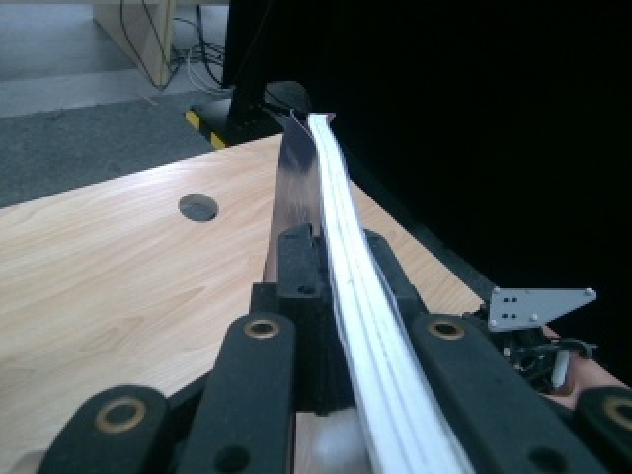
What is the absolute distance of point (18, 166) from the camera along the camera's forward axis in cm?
119.4

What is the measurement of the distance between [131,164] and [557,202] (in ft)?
4.083

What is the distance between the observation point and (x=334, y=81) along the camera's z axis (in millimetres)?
1628

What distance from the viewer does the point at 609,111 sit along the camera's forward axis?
37.92 inches

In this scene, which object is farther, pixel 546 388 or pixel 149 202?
pixel 149 202

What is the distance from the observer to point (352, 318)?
0.072m

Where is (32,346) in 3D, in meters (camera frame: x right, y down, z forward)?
(-0.245, 0.095, 0.349)

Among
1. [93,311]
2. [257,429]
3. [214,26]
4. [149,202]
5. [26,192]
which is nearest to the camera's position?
[257,429]

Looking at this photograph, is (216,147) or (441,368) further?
(216,147)

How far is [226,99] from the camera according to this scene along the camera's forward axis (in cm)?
178.2

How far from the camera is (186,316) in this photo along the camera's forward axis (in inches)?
16.59

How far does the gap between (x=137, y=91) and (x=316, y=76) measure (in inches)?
28.22

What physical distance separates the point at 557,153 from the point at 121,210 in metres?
1.011

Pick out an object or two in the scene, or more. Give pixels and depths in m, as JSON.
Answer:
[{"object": "white page block", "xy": [350, 297], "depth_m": 0.076}]

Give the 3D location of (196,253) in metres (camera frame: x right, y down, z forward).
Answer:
(-0.136, 0.019, 0.478)

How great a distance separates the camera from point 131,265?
436mm

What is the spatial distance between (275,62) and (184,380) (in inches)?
57.19

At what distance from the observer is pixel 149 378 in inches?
14.52
